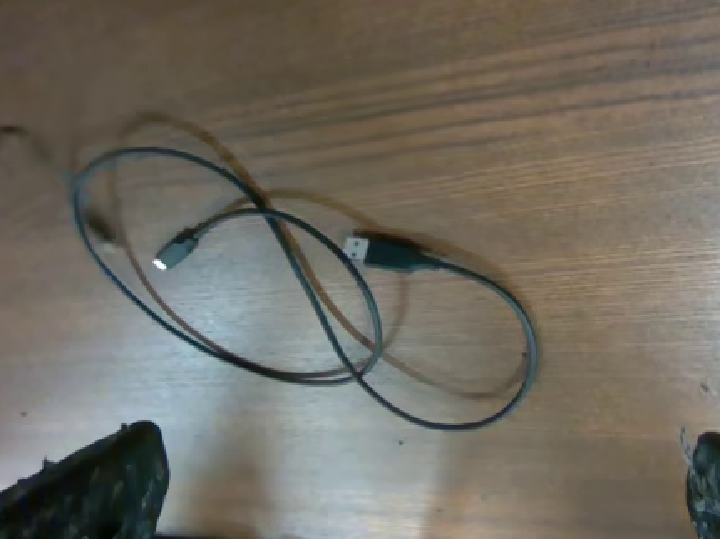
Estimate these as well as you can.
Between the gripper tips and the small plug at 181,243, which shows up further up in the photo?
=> the small plug at 181,243
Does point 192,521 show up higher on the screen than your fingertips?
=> nope
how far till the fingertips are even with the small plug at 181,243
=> 0.218m
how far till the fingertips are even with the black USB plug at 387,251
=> 0.179m
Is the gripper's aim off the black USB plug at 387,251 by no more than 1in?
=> nope
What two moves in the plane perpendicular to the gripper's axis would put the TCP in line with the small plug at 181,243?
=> left 0.148m, down 0.053m
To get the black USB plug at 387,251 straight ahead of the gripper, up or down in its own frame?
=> down
